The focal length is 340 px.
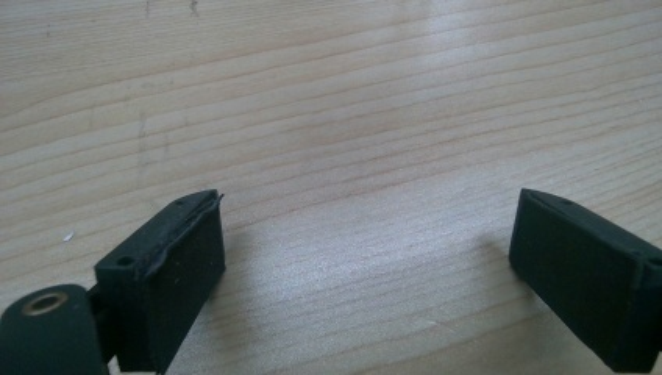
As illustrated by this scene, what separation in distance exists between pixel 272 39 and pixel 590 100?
0.427 ft

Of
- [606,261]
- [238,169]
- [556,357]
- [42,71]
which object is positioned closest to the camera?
[606,261]

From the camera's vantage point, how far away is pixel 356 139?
4.85 inches

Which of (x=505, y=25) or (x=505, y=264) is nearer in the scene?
(x=505, y=264)

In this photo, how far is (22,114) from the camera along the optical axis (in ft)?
0.425

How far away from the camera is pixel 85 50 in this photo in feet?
0.476

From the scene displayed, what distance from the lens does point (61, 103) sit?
0.132 metres

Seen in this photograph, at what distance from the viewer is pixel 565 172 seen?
0.117 metres

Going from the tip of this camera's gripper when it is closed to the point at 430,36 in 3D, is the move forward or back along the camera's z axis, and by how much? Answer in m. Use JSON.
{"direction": "forward", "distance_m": 0.032}

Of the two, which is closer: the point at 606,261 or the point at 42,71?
the point at 606,261

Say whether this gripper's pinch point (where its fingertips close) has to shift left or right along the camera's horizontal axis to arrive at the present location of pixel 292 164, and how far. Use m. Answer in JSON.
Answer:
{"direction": "left", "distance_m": 0.023}

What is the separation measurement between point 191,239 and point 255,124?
0.064 metres

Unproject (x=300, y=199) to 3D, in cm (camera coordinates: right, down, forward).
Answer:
(-1.0, 0.4, 11.3)

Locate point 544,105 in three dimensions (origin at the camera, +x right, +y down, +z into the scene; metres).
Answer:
(0.081, -0.032, 0.129)

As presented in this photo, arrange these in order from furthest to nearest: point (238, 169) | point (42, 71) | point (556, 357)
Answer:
point (42, 71) > point (238, 169) > point (556, 357)

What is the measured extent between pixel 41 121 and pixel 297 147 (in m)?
0.099

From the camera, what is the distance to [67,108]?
13.1 cm

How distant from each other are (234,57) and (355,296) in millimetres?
108

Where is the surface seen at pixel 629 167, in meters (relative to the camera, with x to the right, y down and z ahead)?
(0.104, -0.007, 0.117)

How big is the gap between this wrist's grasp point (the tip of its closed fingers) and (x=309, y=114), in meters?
0.042

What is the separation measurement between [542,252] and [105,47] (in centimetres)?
17.9

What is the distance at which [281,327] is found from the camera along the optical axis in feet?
0.315

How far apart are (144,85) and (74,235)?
2.50 inches

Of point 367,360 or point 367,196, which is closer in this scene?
point 367,360

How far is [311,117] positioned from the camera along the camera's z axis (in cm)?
12.7

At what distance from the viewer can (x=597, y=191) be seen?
0.113 metres

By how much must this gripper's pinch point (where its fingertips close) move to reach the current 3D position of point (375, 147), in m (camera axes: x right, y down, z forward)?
(0.006, -0.022, 0.008)
